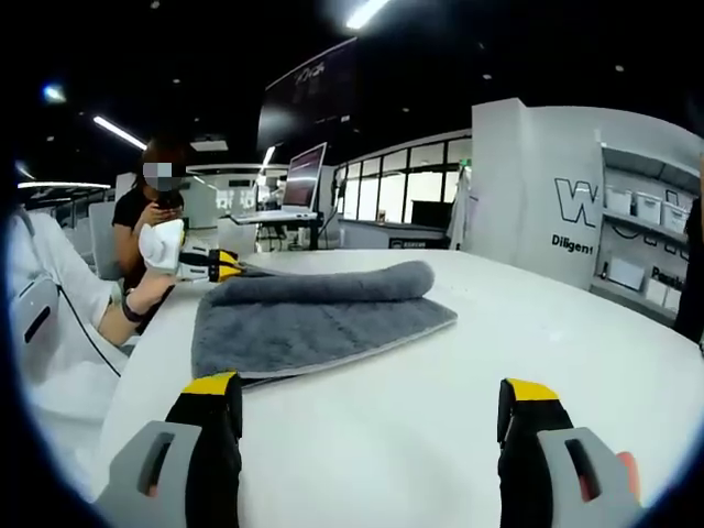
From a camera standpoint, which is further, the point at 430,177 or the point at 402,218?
the point at 402,218

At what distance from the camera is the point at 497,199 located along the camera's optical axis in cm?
229.5

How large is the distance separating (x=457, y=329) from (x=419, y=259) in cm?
54.6

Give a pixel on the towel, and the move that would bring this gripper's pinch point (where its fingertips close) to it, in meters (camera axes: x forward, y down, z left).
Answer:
(320, 314), offset (0.189, -0.002, 0.074)

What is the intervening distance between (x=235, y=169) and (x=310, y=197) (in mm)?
5556

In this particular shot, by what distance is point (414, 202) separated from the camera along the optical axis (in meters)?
4.168

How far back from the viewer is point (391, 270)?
15.37 inches

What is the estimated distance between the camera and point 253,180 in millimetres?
4968

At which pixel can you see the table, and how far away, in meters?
(385, 417), 0.166 meters

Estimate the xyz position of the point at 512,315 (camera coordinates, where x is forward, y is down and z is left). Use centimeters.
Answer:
(38.3, 7.7, -28.3)

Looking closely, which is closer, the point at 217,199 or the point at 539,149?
the point at 539,149

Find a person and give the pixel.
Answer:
(154, 209)

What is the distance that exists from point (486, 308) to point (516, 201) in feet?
7.938

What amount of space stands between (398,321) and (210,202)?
601.2cm

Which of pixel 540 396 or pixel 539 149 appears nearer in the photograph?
pixel 540 396

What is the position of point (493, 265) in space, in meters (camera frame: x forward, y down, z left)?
(0.881, -0.041, -0.539)

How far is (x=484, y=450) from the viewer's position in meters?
0.123

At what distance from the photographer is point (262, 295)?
0.324 m

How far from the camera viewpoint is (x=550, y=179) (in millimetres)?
1769

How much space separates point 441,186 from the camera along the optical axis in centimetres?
376.0
